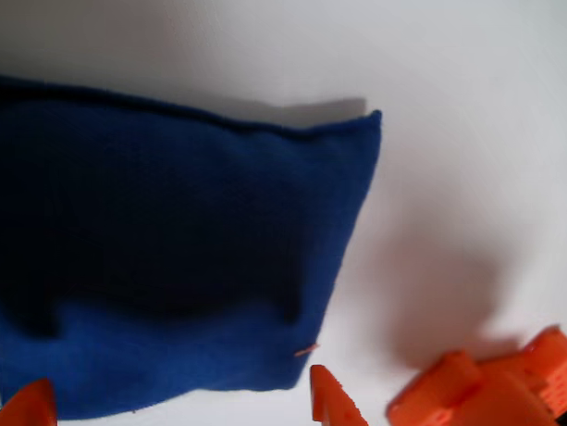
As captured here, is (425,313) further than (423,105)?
Yes

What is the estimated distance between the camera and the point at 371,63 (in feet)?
0.32

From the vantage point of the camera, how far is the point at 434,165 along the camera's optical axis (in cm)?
11.8

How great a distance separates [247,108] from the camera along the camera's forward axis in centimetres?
9.6

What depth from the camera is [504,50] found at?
0.354 ft

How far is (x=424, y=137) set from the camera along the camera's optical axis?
11.2 centimetres

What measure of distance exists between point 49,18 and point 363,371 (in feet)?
0.60

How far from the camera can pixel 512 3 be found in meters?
0.10

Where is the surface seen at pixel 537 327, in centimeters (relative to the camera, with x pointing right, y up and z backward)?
(14.4, -6.5, -18.1)

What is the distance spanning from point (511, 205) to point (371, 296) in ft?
0.23

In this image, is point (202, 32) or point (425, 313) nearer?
point (202, 32)

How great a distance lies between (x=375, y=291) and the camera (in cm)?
14.0

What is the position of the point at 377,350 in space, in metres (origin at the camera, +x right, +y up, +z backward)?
(0.046, -0.067, -0.158)

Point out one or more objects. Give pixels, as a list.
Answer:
- blue bag (174, 256)

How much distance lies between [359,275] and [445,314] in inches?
2.29

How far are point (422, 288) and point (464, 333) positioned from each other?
4.7 cm

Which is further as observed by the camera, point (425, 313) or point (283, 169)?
point (425, 313)

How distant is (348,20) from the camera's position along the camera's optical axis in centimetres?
9.3
